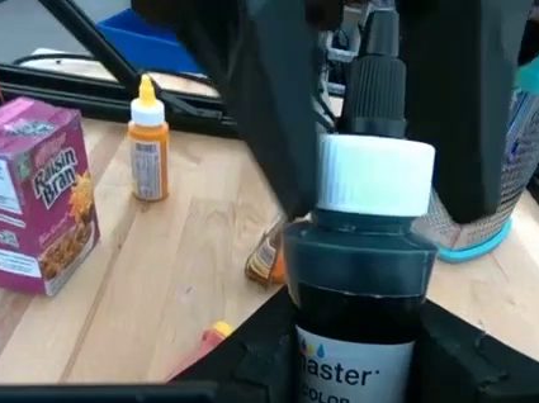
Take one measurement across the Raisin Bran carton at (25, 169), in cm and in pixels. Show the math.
Real size ≈ 12.9 cm
Edge pixels: (2, 106), (66, 280)
Apparent size = √((66 - 2)² + (280 - 106)²) = 185 px
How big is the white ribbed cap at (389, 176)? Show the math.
Real size ≈ 2.2 cm
Edge pixels: (319, 172), (431, 179)
Apparent size = √((431 - 319)² + (179 - 172)²) = 112 px
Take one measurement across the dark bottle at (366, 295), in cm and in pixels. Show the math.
Real size ≈ 2.6 cm
Edge pixels: (291, 295), (424, 295)
Apparent size = 424 - 291 = 133 px
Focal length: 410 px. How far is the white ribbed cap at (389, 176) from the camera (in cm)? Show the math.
Distance from the camera = focal length × real size / apparent size = 410 × 2.2 / 112 = 8.1 cm
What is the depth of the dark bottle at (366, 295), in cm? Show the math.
Distance from the camera = focal length × real size / apparent size = 410 × 2.6 / 133 = 8.0 cm
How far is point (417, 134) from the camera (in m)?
0.113
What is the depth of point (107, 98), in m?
0.513
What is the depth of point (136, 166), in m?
0.383
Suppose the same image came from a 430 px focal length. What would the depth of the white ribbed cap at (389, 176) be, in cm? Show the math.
Distance from the camera = focal length × real size / apparent size = 430 × 2.2 / 112 = 8.4 cm
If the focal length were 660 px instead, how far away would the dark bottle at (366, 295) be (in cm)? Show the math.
Distance from the camera = focal length × real size / apparent size = 660 × 2.6 / 133 = 12.9 cm
